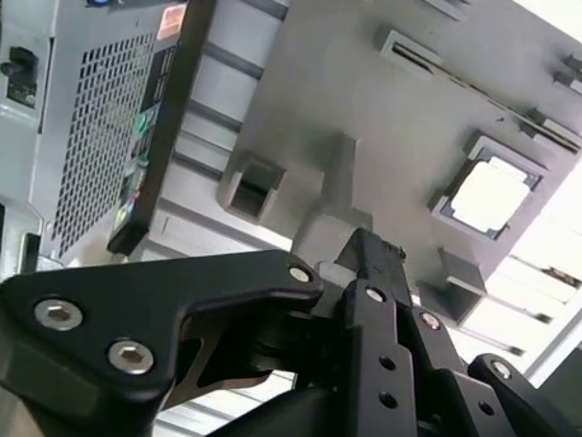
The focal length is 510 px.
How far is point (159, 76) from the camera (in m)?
0.301
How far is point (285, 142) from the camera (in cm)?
34.9
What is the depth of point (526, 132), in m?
0.327
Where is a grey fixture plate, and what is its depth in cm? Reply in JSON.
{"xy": [328, 84], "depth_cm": 32.8}
